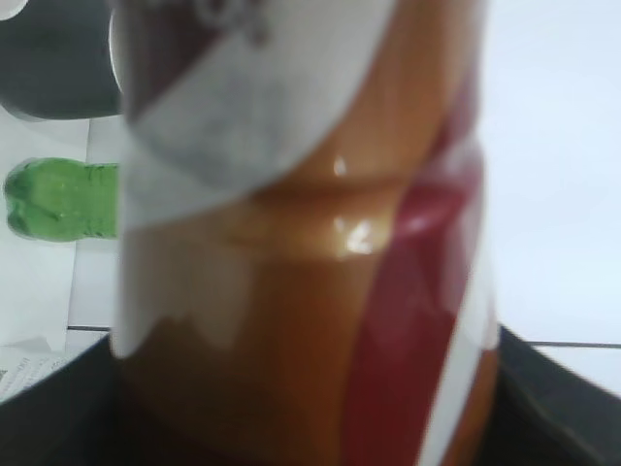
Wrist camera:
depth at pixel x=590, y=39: 42 centimeters
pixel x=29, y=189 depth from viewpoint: 29 centimeters
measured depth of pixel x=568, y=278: 42 centimeters
